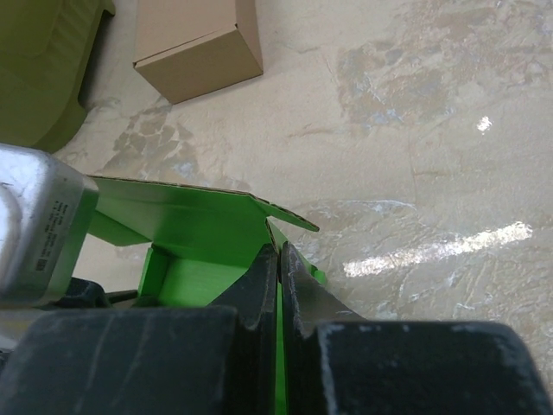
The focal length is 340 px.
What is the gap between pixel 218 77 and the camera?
0.935ft

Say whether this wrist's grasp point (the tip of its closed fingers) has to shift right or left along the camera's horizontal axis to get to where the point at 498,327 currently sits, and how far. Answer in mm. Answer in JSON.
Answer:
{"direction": "right", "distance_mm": 22}

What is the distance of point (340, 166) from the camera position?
24.0 cm

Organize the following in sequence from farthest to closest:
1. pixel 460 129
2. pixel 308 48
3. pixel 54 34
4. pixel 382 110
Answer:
1. pixel 54 34
2. pixel 308 48
3. pixel 382 110
4. pixel 460 129

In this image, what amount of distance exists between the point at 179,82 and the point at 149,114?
5.3cm

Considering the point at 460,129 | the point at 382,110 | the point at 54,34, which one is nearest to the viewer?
the point at 460,129

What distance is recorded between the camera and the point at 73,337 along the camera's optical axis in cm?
3.2

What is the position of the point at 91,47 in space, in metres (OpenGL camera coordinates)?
(-0.201, 0.172, -0.352)

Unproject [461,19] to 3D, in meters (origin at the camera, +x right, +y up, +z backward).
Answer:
(0.131, 0.141, -0.246)

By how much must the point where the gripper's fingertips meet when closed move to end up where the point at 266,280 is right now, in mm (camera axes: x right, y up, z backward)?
(-4, -2, 49)

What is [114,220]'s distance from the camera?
0.207 meters

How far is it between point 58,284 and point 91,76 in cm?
35.1

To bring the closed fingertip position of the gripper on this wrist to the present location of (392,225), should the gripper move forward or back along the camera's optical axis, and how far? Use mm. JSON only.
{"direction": "forward", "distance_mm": 67}

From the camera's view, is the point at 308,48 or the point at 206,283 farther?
the point at 308,48

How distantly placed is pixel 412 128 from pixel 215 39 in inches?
6.13

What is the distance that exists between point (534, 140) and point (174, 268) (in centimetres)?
25.3

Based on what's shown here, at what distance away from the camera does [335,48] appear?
0.897ft

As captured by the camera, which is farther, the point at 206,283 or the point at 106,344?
the point at 206,283

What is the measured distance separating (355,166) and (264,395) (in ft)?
0.628

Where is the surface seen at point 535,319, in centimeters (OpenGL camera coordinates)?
(13.3, -5.6, -17.7)

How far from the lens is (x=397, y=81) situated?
247 mm

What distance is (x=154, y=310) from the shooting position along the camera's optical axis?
0.113 feet

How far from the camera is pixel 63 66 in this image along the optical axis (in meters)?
0.314

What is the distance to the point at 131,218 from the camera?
19.7 cm

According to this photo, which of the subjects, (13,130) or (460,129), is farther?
(13,130)

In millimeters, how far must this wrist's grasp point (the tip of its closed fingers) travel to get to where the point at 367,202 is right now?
99

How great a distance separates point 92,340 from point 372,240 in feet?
0.656
